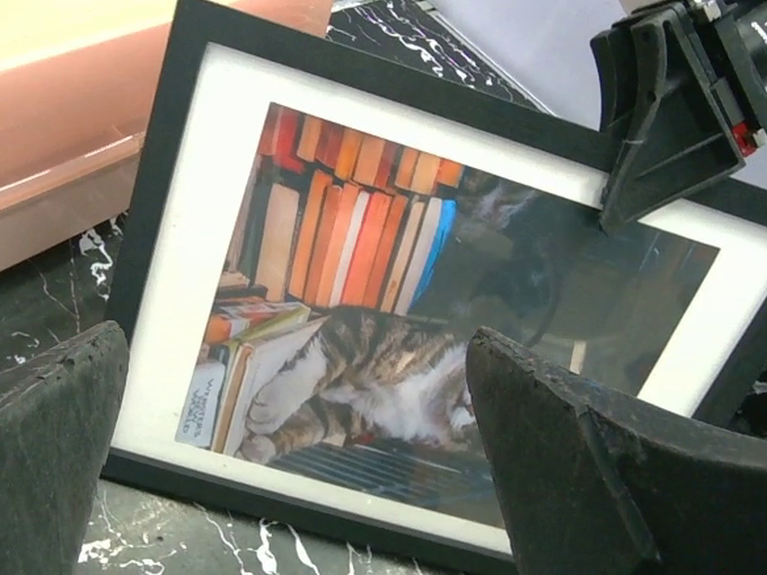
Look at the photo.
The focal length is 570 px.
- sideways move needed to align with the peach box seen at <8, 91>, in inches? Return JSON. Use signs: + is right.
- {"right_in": -7.4}
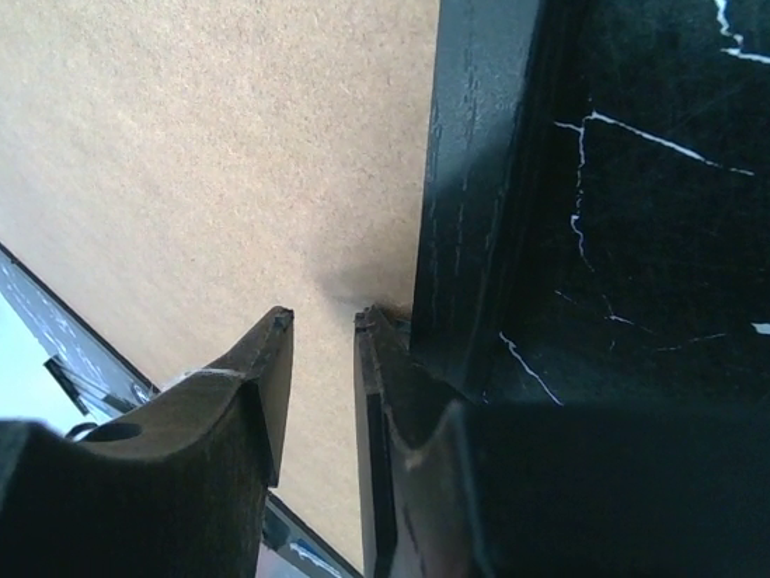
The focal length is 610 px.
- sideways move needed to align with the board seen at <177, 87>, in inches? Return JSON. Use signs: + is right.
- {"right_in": -1.4}
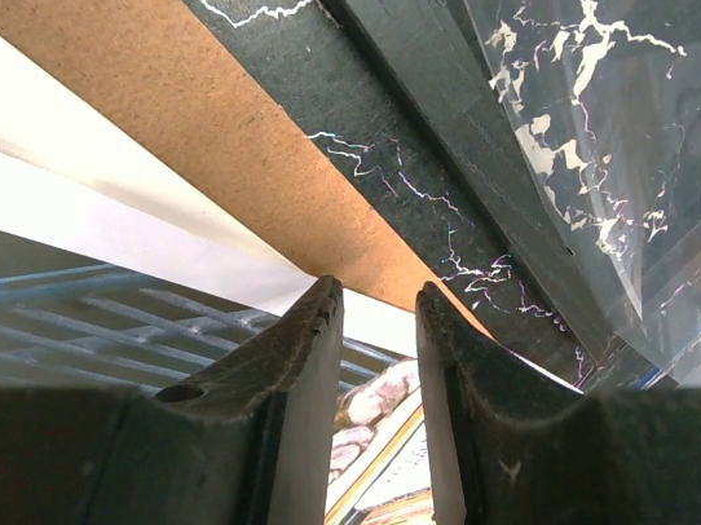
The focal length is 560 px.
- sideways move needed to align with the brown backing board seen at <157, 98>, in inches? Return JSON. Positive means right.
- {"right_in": -1.7}
